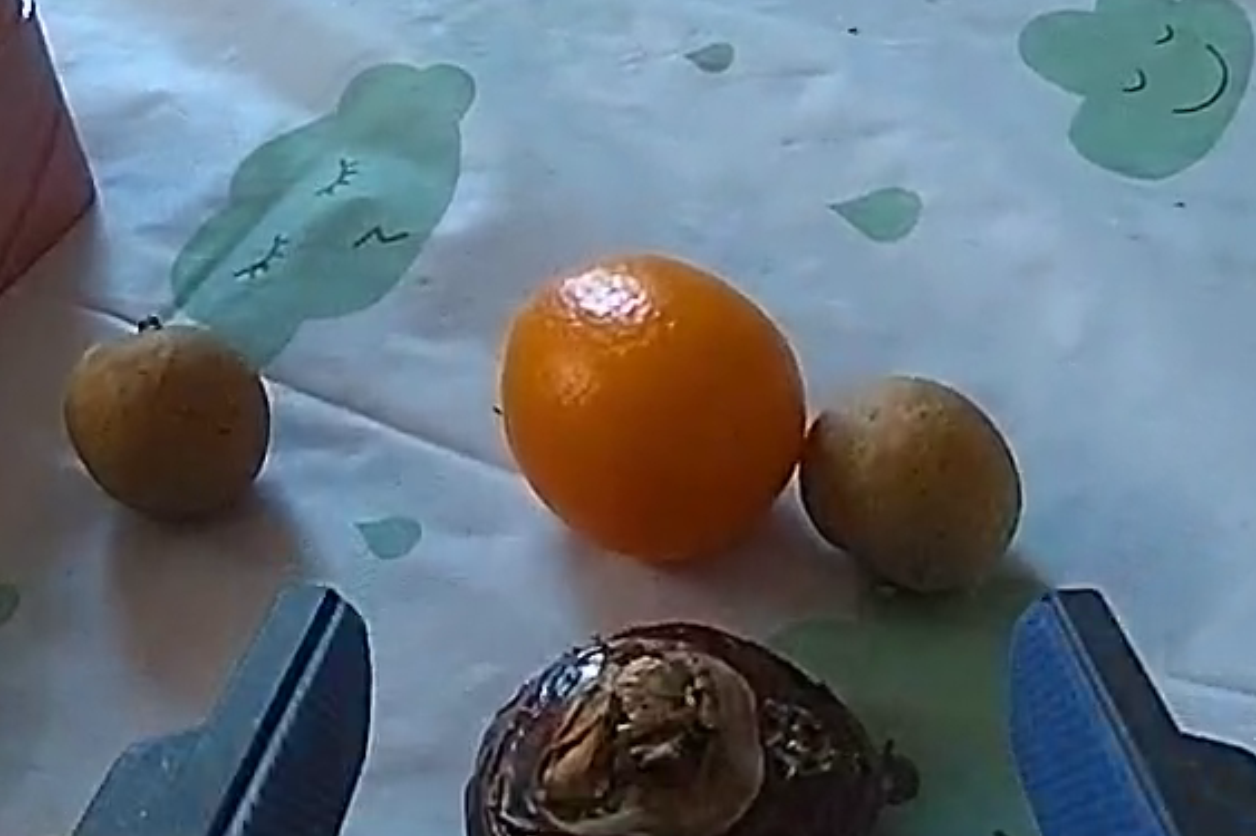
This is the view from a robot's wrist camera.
The estimated width of the smaller orange fruit at (645, 380) is 39 mm.
The range from the camera to the smaller orange fruit at (645, 380) is 158 mm.
